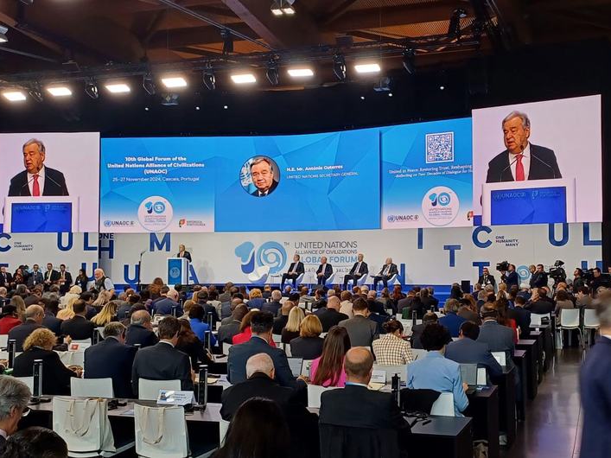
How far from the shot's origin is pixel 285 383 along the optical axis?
17.0 ft

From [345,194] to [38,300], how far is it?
9479 mm

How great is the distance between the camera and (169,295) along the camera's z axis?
1178 cm

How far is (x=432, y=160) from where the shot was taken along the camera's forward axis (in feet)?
57.7

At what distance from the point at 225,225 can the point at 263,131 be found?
280 cm

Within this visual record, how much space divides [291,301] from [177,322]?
5043 mm

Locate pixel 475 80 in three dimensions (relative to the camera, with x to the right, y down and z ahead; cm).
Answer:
(391, -340, 1651)

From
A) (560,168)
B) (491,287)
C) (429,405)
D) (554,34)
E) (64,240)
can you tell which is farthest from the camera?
(64,240)

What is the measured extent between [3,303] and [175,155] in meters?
9.74

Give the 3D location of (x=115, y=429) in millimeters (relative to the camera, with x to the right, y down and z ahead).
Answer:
(-1477, 1564, 5858)

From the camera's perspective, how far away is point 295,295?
41.7ft

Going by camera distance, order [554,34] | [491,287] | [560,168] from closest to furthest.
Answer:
[491,287] → [560,168] → [554,34]

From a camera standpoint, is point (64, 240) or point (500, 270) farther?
point (64, 240)

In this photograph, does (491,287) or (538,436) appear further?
(491,287)

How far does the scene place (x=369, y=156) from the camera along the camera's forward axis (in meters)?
18.8

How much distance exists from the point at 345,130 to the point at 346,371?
617 inches

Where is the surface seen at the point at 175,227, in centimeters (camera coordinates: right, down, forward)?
(-356, -4, 2056)

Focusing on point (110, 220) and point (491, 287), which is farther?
point (110, 220)

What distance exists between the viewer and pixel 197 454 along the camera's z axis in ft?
16.9

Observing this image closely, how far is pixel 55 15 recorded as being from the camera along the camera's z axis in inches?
673

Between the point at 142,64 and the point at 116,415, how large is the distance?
1235 cm

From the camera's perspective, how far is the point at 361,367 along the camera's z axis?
4101 mm

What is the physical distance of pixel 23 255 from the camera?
862 inches
